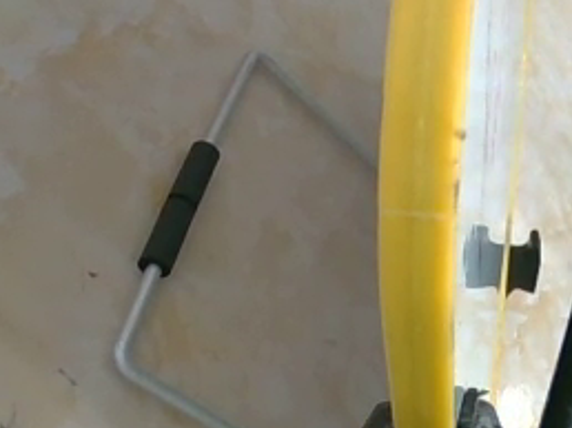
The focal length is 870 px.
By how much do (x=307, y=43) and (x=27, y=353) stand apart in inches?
7.65

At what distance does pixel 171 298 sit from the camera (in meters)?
0.283

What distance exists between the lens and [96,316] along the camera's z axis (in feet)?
0.862

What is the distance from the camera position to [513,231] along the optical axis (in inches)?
17.98

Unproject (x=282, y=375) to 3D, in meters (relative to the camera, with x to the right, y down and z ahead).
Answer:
(-0.001, 0.057, 0.303)

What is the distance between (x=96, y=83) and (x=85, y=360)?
9.2cm

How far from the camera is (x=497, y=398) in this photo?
38.4 cm

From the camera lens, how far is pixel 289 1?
384mm

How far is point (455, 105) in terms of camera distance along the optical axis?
6.7cm

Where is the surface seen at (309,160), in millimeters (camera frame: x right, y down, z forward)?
(10, -21, 356)

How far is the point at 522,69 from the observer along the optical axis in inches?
20.14

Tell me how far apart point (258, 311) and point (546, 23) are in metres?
0.377

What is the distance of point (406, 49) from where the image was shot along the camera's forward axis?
0.067 metres

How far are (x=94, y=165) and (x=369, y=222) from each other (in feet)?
0.419

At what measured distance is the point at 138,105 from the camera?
0.304m

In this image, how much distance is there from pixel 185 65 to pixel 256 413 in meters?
0.127

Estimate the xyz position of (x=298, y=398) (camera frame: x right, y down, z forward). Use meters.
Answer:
(0.004, 0.065, 0.304)
